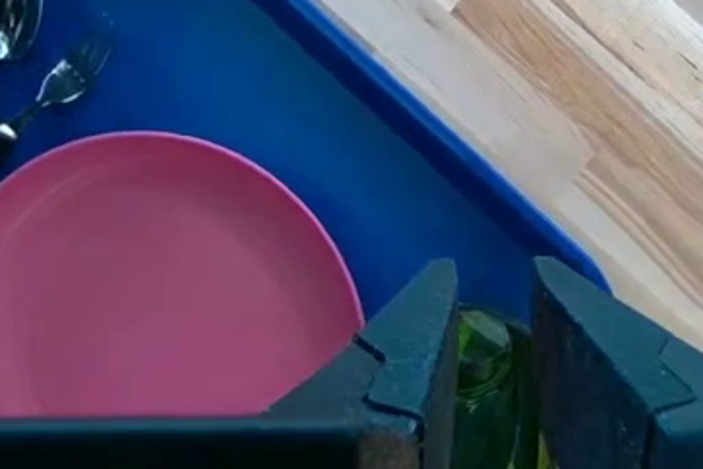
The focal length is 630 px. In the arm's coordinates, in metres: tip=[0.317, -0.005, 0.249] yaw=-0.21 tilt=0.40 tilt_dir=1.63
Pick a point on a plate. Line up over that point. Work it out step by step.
Plate: at (146, 297)
Spot straight below the gripper: (508, 219)
Offset right in the image ~ -0.213 m
Offset up in the image ~ -0.048 m
Image right, in the arm's axes = (cos(yaw), sin(yaw)) = (cos(-0.21), sin(-0.21)) = (0.978, -0.208)
Image up, in the arm's axes = (-sin(yaw), cos(yaw)) = (0.208, 0.978)
Move = offset right * image right + offset up * image up = -0.213 * (0.978, -0.208) + (-0.048) * (0.208, 0.978) = (-0.218, -0.003) m
Target = tip + move = (0.317, -0.005) + (-0.218, -0.003) = (0.099, -0.008) m
Length of the move = sqrt((-0.218)**2 + (-0.003)**2) = 0.218 m
Lined up to begin with (within 0.02 m)? 0.218 >= 0.02, so no
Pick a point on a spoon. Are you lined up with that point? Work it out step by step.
Spoon: at (12, 6)
Spot straight below the gripper: (508, 219)
Offset right in the image ~ -0.297 m
Offset up in the image ~ 0.125 m
Image right, in the arm's axes = (cos(yaw), sin(yaw)) = (cos(-0.21), sin(-0.21)) = (0.978, -0.208)
Image up, in the arm's axes = (-sin(yaw), cos(yaw)) = (0.208, 0.978)
Move = offset right * image right + offset up * image up = -0.297 * (0.978, -0.208) + 0.125 * (0.208, 0.978) = (-0.264, 0.184) m
Target = tip + move = (0.317, -0.005) + (-0.264, 0.184) = (0.053, 0.179) m
Length of the move = sqrt((-0.264)**2 + 0.184**2) = 0.322 m
Lined up (within 0.02 m)? 0.322 >= 0.02, so no
